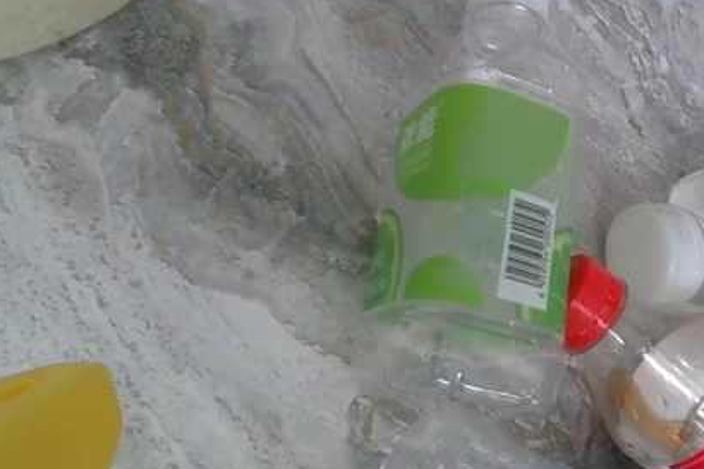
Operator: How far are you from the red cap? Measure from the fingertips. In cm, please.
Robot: 14.7 centimetres
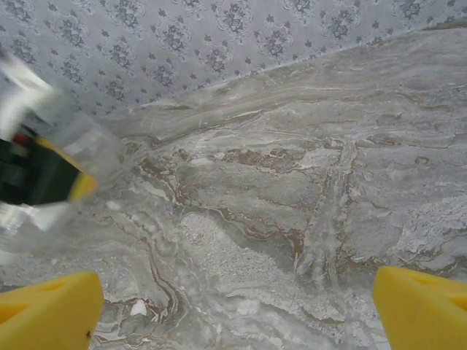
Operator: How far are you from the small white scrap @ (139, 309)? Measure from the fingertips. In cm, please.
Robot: 29.1 centimetres
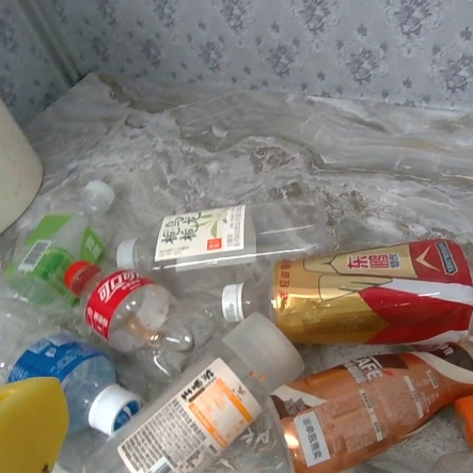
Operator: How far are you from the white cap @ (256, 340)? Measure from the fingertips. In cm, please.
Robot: 20.4 centimetres
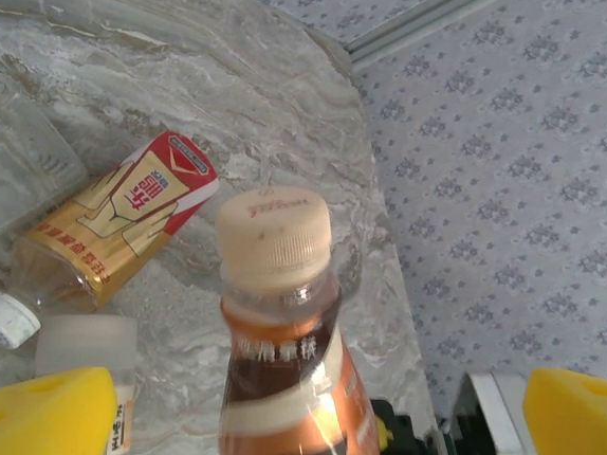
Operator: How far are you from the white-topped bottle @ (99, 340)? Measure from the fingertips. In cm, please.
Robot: 20.6 centimetres
